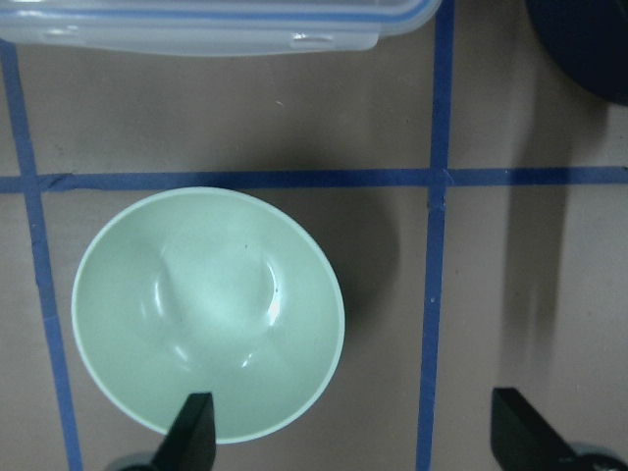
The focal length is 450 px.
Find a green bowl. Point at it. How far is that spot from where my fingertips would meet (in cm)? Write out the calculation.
Where the fingertips would meet: at (350, 402), depth ≈ 16.0 cm
Green bowl: at (206, 291), depth ≈ 27.6 cm
Ahead = object depth − fingertip depth = 27.6 − 16.0 = 11.6 cm
Right of the fingertips ≈ -8.0 cm
Down from the fingertips ≈ -2.4 cm
Distance = √(ahead² + right² + down²) = √(11.6² + (-8.0)² + (-2.4)²) = 14.3 cm
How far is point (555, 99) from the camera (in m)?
0.247
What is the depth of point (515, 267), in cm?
27.1
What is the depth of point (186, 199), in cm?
22.4
